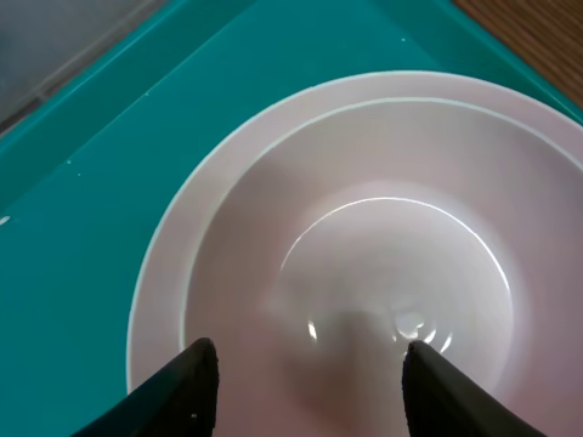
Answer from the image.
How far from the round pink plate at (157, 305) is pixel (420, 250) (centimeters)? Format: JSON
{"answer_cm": 9.6}
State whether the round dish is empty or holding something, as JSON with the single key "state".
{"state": "empty"}
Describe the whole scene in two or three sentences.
A round, glossy, pale pink dish, like a bowl or plate, sits on a teal surface with a raised edge that looks like a tray. Two dark gripper fingers reach in from the bottom of the view over the dish. A brown, wood-like surface shows in the top right corner, and a grey area shows in the top left.
